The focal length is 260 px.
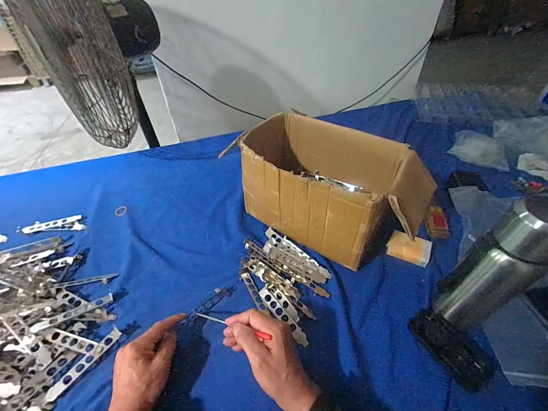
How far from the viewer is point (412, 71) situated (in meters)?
1.252

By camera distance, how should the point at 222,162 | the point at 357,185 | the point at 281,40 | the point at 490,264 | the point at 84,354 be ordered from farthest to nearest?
the point at 281,40 > the point at 222,162 > the point at 357,185 > the point at 84,354 > the point at 490,264

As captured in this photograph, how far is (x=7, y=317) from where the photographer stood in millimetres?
432

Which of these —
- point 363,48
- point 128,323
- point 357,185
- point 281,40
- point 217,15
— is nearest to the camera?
point 128,323

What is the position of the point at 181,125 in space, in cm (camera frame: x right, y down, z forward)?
(-42.1, -36.6, 119.0)

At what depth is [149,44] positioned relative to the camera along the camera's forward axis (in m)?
0.740

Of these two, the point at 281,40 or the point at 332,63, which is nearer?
the point at 281,40

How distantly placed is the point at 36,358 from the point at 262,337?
0.375 m

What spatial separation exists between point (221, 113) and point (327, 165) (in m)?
0.689

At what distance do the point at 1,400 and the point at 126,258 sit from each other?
0.857 ft

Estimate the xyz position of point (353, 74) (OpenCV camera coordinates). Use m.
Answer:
(0.369, -0.609, 1.213)

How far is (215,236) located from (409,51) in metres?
1.214

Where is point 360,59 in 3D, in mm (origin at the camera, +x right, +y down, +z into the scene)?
(388, -655, 1168)

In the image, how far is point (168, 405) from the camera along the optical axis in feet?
1.191

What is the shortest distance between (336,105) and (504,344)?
3.626 ft

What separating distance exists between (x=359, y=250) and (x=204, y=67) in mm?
938

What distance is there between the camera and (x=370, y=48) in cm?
114.0

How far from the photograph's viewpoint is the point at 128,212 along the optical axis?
677 mm

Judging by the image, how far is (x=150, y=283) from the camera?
52.1 cm

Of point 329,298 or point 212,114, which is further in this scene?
point 212,114

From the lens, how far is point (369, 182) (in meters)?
0.582

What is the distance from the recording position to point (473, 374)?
0.369 meters

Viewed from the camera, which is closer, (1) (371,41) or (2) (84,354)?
(2) (84,354)
